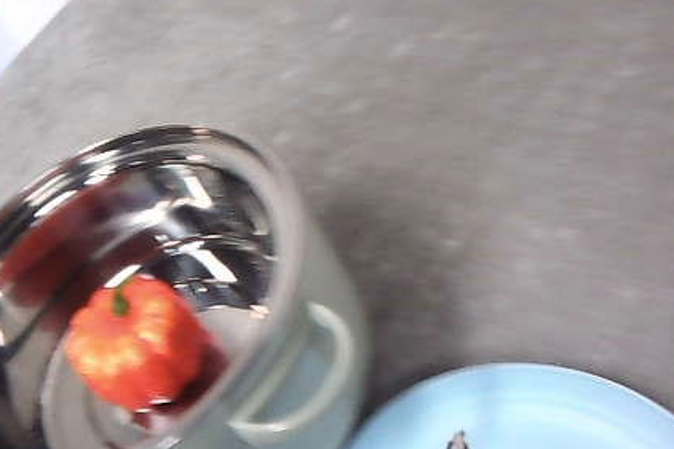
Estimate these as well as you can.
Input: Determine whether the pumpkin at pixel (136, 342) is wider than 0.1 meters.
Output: nope
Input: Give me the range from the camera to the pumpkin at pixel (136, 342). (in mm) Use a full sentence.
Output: The pumpkin at pixel (136, 342) is at a depth of 400 millimeters.
